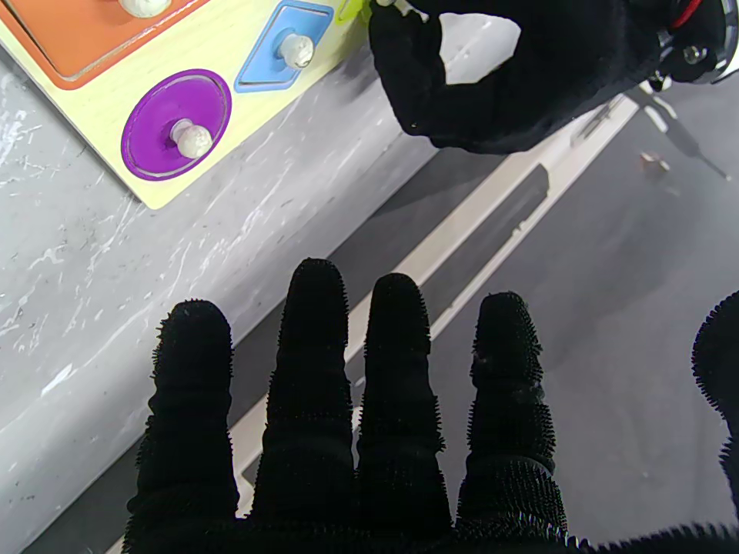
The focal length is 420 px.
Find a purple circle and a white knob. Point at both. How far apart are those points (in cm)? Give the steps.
Purple circle: at (192, 95), depth: about 15.4 cm
White knob: at (192, 137), depth: about 15.9 cm
Gap across the image: about 1.4 cm
Depth gap = 15.9 - 15.4 = 0.5 cm
Straight-line distance = sqrt(gap across the image^2 + depth gap^2) = sqrt(1.4^2 + 0.5^2) = 1.5 cm
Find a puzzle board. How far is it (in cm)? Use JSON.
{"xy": [134, 74], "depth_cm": 12.9}
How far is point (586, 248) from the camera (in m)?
0.633
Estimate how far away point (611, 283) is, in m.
0.629
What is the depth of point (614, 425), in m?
0.579
